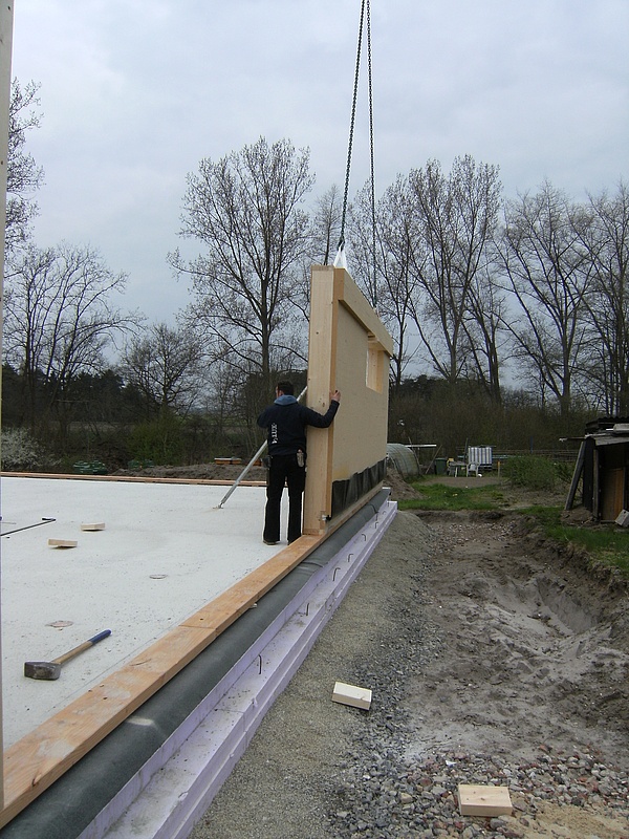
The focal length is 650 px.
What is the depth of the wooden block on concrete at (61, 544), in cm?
479.3
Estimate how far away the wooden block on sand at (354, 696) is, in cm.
325.6
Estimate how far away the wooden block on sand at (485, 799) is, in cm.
241.4
